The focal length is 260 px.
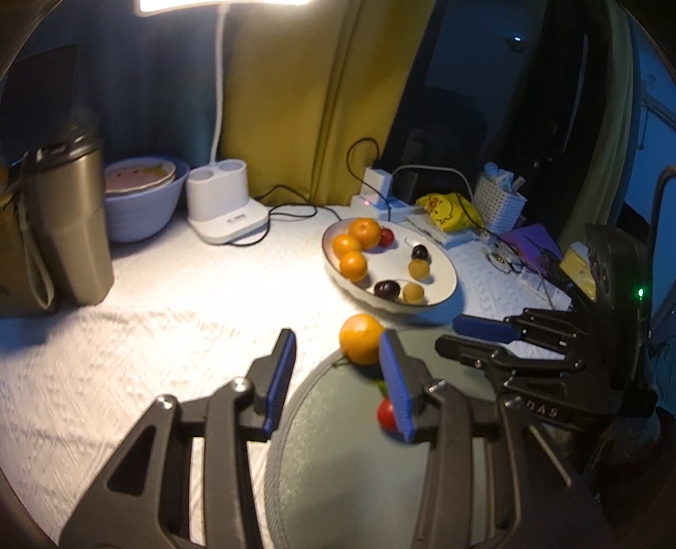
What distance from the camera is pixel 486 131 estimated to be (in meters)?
0.60

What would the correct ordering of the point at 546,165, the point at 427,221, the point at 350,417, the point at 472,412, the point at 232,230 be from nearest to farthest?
1. the point at 472,412
2. the point at 350,417
3. the point at 232,230
4. the point at 427,221
5. the point at 546,165

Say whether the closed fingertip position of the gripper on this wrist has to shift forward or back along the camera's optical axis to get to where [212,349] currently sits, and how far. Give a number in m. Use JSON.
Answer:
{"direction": "forward", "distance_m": 0.063}

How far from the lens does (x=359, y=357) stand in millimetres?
194

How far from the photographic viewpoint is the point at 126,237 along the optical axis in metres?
0.24

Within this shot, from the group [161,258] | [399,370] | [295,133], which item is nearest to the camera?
[399,370]

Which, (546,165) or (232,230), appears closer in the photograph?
(232,230)

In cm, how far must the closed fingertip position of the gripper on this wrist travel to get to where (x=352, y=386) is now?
8.9

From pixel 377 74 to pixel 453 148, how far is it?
0.38 metres

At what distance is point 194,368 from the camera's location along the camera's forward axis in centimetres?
17.4

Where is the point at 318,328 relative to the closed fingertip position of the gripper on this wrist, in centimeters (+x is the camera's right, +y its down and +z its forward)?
(-1.7, 1.8, 11.1)

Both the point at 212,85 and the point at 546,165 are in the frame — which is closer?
the point at 212,85

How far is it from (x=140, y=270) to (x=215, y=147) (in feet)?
0.60

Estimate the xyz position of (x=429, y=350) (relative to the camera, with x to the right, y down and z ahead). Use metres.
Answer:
(0.094, 0.078, 0.242)

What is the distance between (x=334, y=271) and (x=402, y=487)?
0.21 metres

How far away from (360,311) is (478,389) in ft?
0.50

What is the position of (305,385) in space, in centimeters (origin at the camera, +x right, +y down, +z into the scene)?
(-2.5, 8.8, 18.9)

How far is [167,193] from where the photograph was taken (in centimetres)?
24.1

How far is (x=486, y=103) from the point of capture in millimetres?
524

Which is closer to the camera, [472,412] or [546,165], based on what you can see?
[472,412]

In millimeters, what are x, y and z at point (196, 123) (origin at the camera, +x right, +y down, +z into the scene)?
(-178, -190, 252)

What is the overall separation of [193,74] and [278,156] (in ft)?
0.61

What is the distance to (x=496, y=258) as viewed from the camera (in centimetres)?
44.1

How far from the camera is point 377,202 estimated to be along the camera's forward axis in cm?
43.8

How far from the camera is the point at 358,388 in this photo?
19.6cm

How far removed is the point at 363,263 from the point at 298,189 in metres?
0.22

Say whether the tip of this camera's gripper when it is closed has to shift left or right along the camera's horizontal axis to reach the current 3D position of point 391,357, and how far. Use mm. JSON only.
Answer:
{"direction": "right", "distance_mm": 22}
